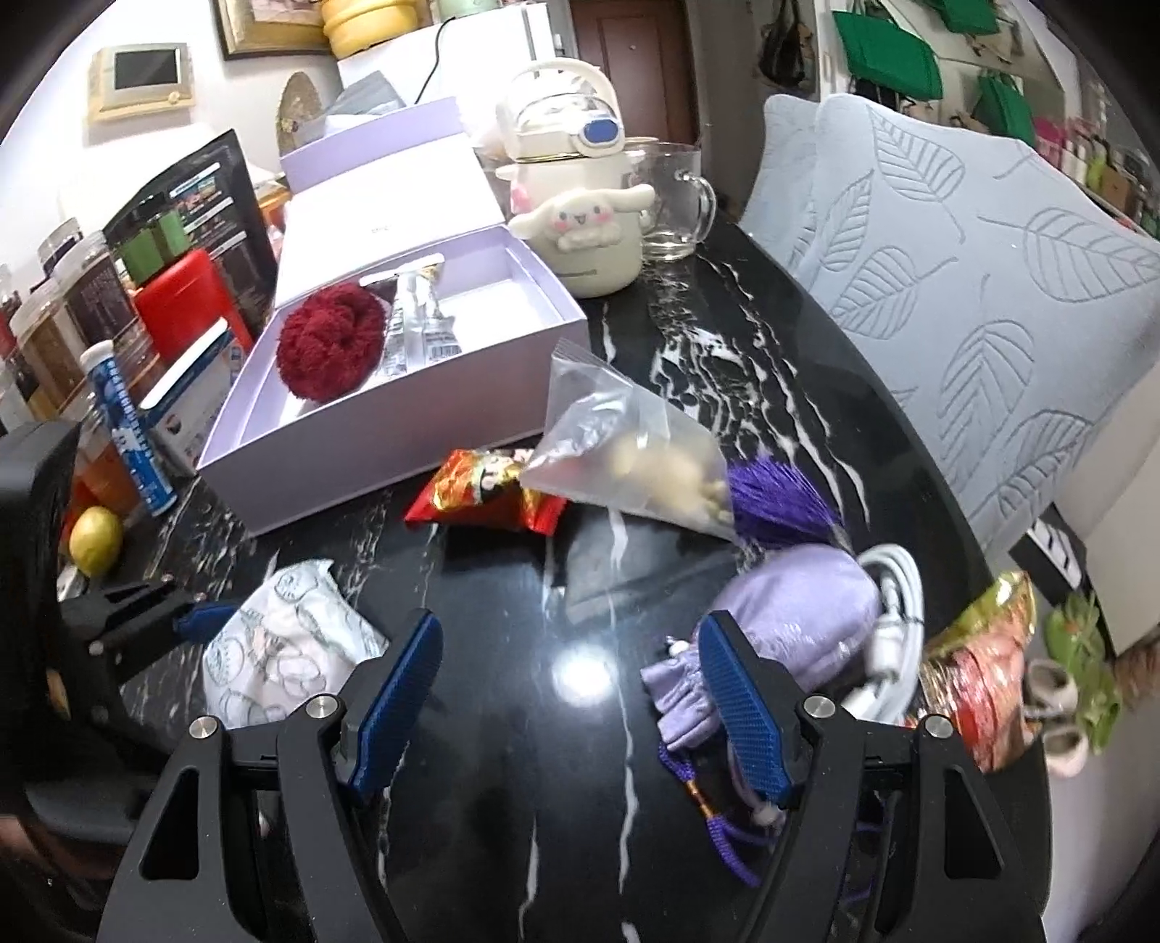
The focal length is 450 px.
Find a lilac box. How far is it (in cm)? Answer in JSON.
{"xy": [280, 460], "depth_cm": 19.2}
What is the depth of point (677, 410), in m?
0.169
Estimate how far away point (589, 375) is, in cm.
17.7
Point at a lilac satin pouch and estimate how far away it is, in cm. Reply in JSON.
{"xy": [807, 607], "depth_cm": 10.2}
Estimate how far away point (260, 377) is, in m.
0.269
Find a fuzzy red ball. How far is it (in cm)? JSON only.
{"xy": [332, 342], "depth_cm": 25.6}
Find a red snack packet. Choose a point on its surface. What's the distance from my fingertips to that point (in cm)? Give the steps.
Where the fingertips would meet: pixel (574, 618), depth ≈ 12.9 cm
Red snack packet: pixel (477, 489), depth ≈ 17.5 cm
Ahead = object depth − fingertip depth = 17.5 − 12.9 = 4.6 cm
Right of the fingertips ≈ -3.8 cm
Down from the fingertips ≈ -3.9 cm
Distance = √(ahead² + right² + down²) = √(4.6² + (-3.8)² + (-3.9)²) = 7.1 cm
